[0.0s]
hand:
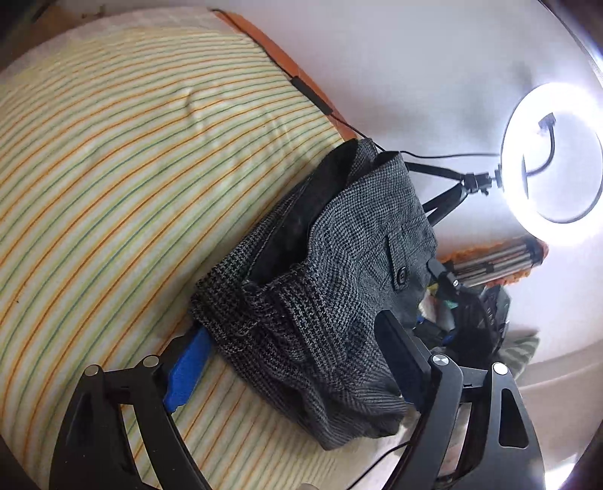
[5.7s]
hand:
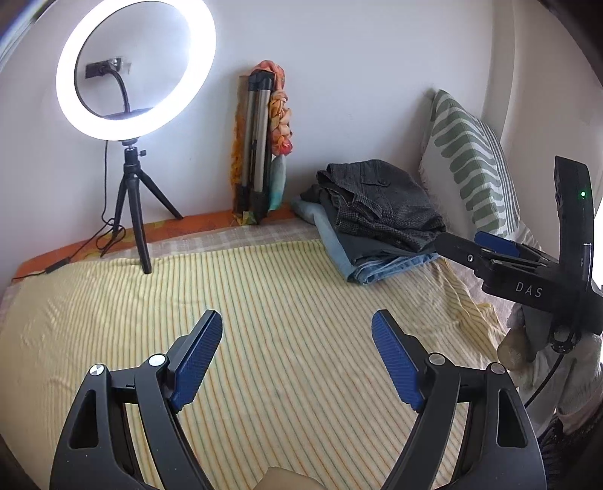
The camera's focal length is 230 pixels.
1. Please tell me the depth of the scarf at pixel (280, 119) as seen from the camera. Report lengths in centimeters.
about 35.3 cm
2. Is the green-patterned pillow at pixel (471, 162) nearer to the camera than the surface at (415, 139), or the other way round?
the green-patterned pillow at pixel (471, 162)
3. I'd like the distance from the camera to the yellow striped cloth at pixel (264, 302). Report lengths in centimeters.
about 30.5 cm
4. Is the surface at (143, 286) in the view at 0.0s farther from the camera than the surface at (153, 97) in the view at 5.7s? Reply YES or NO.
NO
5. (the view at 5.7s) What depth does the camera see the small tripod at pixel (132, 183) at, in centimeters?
about 28.9 cm
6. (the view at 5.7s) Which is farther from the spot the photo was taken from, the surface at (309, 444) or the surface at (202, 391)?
the surface at (202, 391)
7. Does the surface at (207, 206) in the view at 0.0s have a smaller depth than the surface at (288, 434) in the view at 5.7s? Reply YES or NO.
YES
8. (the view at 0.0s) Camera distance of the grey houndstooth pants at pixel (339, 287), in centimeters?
about 12.8 cm
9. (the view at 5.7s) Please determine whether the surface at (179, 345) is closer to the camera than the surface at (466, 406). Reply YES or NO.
YES
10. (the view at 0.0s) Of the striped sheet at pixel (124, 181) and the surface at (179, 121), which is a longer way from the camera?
the surface at (179, 121)
